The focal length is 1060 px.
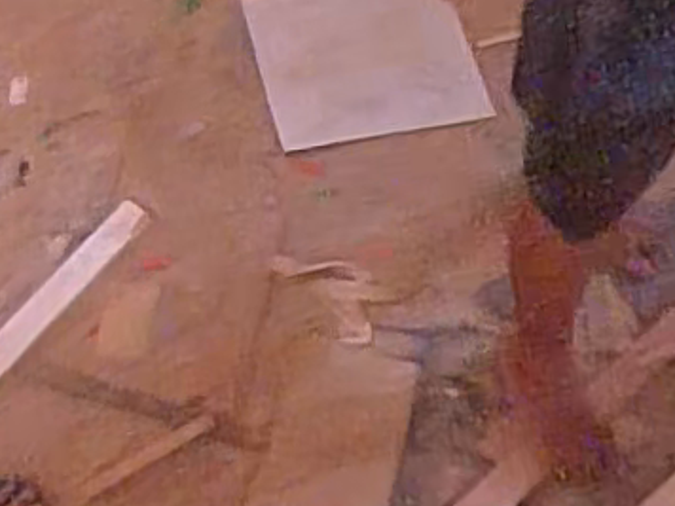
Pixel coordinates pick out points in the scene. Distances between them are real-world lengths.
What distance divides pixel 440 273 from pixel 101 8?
729 mm

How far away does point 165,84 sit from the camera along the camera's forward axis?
1696 millimetres

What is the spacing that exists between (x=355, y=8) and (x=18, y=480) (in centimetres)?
88.5

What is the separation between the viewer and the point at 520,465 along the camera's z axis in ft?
4.78

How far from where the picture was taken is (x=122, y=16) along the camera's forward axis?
1.75m

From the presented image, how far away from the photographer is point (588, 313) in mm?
1549

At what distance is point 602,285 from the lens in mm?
1569

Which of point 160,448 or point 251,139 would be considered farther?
point 251,139

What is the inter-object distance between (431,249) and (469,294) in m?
0.09

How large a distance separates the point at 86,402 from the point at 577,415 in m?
0.68

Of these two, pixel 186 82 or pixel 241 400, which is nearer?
pixel 241 400

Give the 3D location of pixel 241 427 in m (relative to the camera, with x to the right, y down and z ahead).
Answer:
(-0.135, 0.239, 1.491)

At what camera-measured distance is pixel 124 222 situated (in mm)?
1608

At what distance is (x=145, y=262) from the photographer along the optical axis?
1590 mm

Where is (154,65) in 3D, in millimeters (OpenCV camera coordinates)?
(-300, -307, 1709)

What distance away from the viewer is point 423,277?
157.2cm

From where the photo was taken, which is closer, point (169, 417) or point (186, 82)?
point (169, 417)

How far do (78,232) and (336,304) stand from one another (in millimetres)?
402

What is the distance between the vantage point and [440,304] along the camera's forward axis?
155.4cm

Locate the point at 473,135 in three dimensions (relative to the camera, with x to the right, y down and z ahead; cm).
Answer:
(20.7, -18.3, 164.7)

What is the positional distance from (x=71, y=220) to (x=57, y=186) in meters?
0.07
